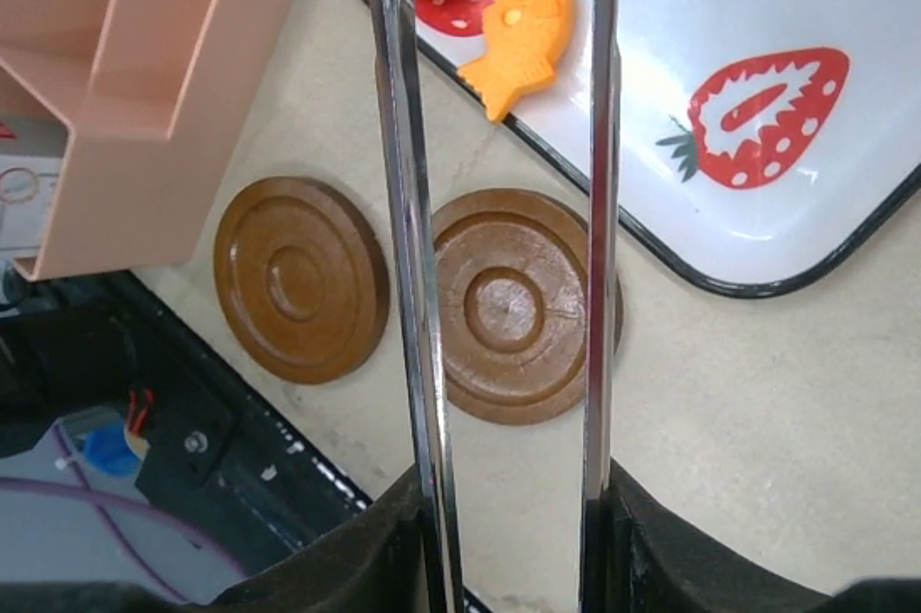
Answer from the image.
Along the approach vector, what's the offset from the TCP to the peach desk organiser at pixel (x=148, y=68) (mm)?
Approximately 235mm

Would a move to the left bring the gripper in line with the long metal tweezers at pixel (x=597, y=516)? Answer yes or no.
No

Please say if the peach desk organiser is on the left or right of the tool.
Left

